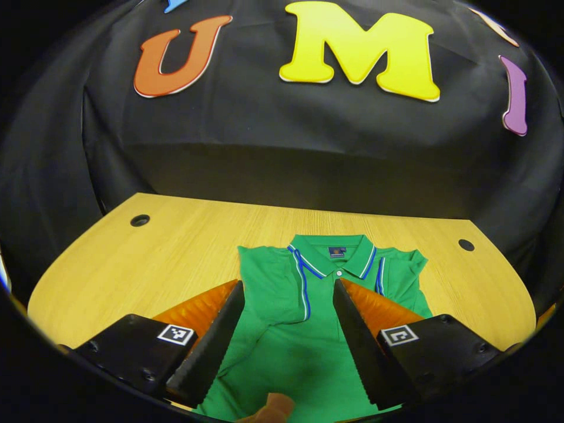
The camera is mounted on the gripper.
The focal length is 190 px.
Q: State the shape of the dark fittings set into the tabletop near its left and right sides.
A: They are round.
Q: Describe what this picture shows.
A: A green polo shirt with blue and white trim lies on a light wooden table beneath the gripper's two fingers, with colorful letters on a black cloth backdrop behind it.
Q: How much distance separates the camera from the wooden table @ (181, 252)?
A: 349 mm
